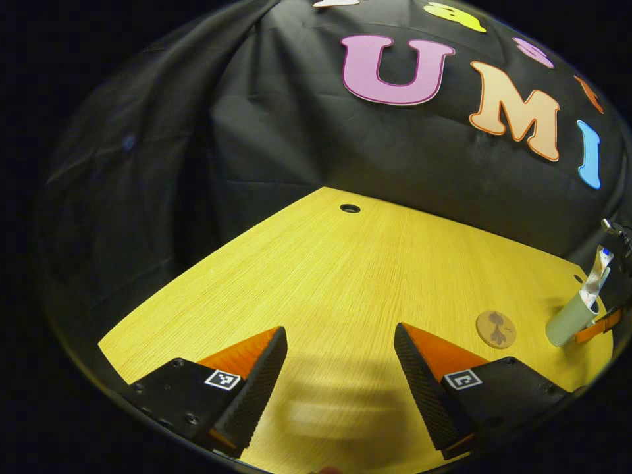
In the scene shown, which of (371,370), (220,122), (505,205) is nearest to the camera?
(371,370)

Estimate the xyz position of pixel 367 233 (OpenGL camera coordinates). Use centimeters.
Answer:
(10.7, 0.9, -42.7)

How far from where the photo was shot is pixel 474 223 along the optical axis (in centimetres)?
51.8

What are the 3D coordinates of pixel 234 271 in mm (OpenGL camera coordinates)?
(-124, -57, -296)

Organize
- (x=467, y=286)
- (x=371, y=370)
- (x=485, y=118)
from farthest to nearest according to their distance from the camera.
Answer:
(x=485, y=118) > (x=467, y=286) > (x=371, y=370)

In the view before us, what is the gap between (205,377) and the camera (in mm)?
62

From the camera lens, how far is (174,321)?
196mm

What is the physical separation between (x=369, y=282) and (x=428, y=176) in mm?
425

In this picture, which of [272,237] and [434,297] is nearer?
[434,297]

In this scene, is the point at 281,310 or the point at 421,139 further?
the point at 421,139

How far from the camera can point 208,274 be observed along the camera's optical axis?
0.282 m

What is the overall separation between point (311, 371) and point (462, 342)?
19.1cm

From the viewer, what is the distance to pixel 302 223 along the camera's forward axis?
0.445m

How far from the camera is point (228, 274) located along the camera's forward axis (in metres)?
0.288

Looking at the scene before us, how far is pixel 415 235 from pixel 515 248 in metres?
0.381

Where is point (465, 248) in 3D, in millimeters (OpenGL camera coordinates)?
(344, -29, -401)

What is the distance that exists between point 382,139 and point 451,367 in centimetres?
60.0

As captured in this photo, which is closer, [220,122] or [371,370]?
[371,370]

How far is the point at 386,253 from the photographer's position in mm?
364

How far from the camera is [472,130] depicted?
1.254 ft

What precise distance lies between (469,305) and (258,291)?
1.018 feet

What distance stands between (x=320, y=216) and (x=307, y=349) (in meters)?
0.343

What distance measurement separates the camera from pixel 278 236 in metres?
0.391
